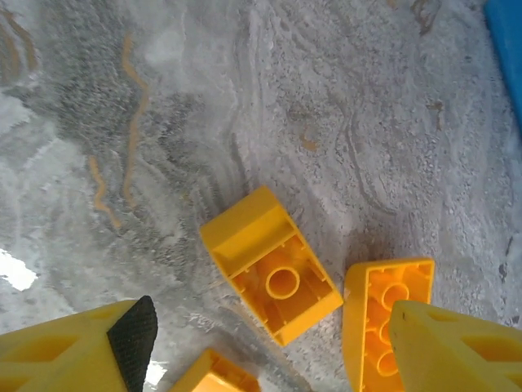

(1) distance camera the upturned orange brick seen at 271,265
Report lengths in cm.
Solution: roughly 12.0 cm
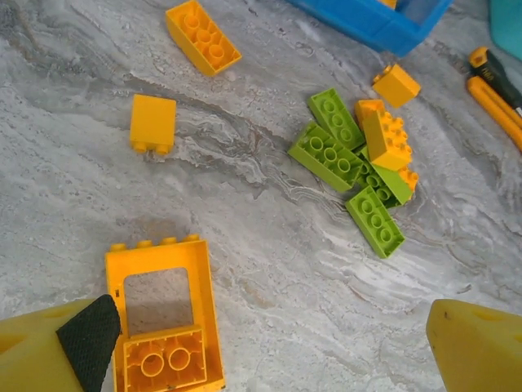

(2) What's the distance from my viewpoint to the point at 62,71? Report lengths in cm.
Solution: roughly 24.1 cm
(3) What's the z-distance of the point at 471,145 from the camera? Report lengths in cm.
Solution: roughly 39.8 cm
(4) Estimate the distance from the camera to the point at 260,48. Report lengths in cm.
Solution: roughly 31.4 cm
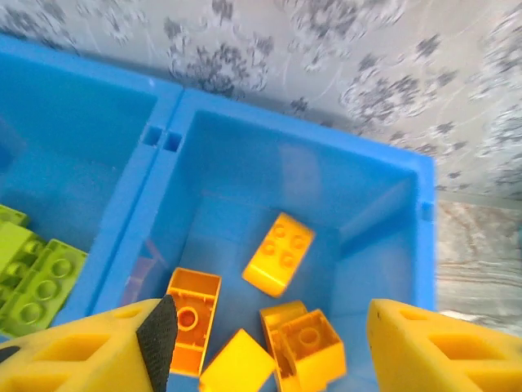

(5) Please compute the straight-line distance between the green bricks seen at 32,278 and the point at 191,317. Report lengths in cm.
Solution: roughly 11.7 cm
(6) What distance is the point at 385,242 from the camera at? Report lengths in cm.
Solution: roughly 19.8 cm
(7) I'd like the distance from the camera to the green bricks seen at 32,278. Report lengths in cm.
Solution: roughly 21.7 cm
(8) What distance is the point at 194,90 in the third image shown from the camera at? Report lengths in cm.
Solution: roughly 18.0 cm
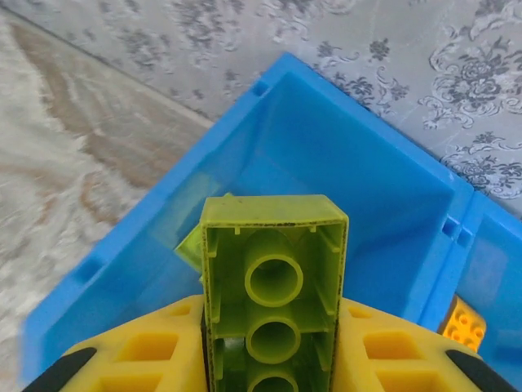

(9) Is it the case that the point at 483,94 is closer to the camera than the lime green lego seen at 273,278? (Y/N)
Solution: N
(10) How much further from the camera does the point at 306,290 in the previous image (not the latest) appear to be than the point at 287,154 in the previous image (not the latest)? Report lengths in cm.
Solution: roughly 5.9 cm
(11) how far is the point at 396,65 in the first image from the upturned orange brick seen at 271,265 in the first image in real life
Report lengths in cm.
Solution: roughly 10.0 cm
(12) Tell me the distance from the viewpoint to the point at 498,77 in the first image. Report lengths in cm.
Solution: roughly 14.8 cm
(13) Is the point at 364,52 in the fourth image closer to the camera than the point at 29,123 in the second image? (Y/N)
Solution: Y
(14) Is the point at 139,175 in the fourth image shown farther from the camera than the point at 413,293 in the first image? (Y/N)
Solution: Y
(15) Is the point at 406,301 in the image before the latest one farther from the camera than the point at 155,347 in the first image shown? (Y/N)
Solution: Y
